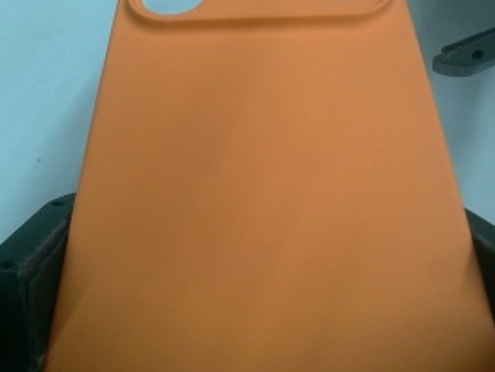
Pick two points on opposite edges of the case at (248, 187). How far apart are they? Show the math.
Actual span ≈ 6.9 cm
Opposite edges: (79, 187), (458, 187)
Apparent span = 458 - 79 = 379 px
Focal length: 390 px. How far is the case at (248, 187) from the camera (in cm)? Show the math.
Distance from the camera = focal length × actual span / apparent span = 390 × 6.9 / 379 = 7.1 cm
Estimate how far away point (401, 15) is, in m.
0.084
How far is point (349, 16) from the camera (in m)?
0.083
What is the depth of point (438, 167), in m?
0.070
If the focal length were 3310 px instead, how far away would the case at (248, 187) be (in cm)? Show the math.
Distance from the camera = focal length × actual span / apparent span = 3310 × 6.9 / 379 = 60.3 cm
